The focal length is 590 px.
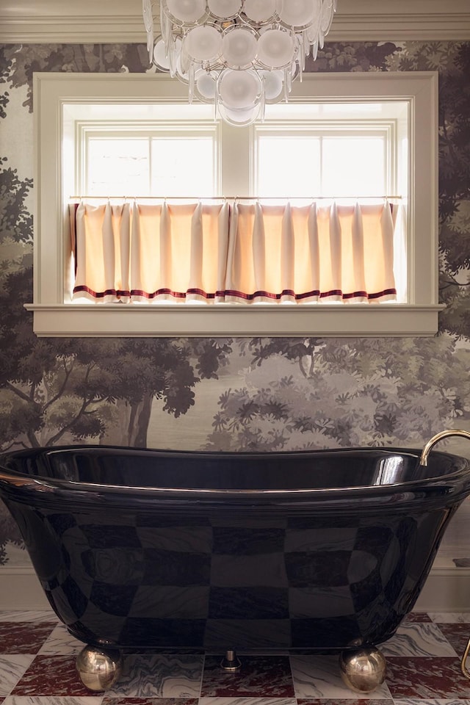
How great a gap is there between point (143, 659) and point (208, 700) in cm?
33

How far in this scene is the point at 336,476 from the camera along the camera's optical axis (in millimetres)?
2295

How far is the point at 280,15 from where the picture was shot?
4.88 ft

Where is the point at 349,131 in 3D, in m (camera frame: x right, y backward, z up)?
(0.55, -2.83, 1.07)

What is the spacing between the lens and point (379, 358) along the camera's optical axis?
255 centimetres

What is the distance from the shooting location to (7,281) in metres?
2.58

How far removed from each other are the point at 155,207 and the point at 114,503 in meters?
1.53

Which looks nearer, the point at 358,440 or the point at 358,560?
the point at 358,560

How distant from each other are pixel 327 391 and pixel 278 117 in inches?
50.6

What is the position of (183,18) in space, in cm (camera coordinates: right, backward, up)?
(-13, -146, 83)

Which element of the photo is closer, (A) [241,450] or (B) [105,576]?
(B) [105,576]

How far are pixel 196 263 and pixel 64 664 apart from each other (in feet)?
5.39

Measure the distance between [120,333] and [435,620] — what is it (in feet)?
5.77

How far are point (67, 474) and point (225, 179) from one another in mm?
1442

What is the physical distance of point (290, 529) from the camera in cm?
163

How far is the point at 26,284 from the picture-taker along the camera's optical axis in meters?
2.58

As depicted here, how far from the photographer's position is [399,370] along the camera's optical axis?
2553 millimetres

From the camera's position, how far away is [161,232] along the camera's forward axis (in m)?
2.64

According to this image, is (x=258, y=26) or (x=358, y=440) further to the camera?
(x=358, y=440)

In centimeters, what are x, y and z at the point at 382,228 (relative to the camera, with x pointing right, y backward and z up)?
(67, -267, 57)

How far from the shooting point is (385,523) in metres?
1.66
